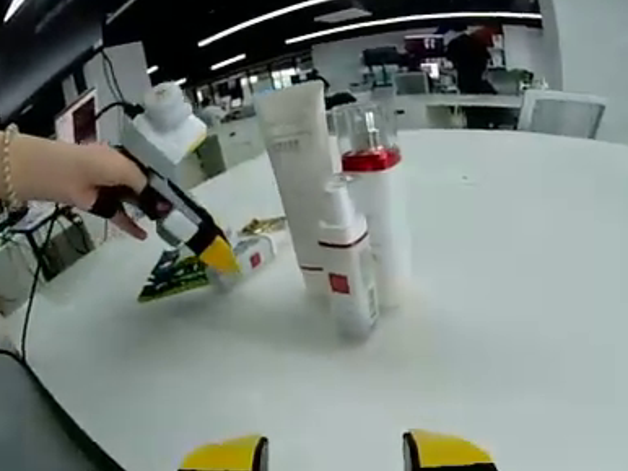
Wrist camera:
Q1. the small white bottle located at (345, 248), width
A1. Looks like 1.3 inches.

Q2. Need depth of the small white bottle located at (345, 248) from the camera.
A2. About 8.7 inches from the camera.

